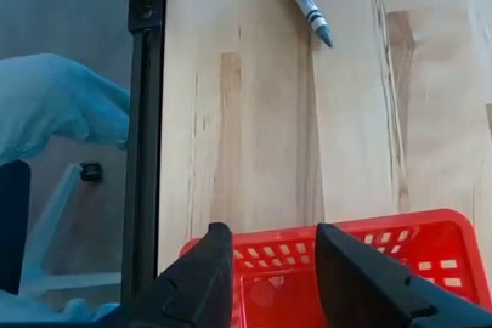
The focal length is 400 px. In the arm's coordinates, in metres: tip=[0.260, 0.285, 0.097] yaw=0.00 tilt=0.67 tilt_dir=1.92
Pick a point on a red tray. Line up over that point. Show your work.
Red tray: pixel (429, 239)
Going straight down, the gripper lands at: (304, 253)
Gap right in the image: about 0.049 m
Gap up in the image: about 0.005 m
Image right, in the arm's axes = (cos(yaw), sin(yaw)) = (cos(0.00), sin(0.00)) = (1.000, 0.000)
Image up, in the arm's axes = (-sin(yaw), cos(yaw)) = (0.000, 1.000)
Move = gap right * image right + gap up * image up = 0.049 * (1.000, 0.000) + 0.005 * (0.000, 1.000) = (0.049, 0.005) m
New position = tip + move = (0.260, 0.285) + (0.049, 0.005) = (0.309, 0.290) m
Length of the move = sqrt(0.049^2 + 0.005^2) = 0.049 m
Lined up to begin with (within 0.02 m)? 0.049 >= 0.02, so no
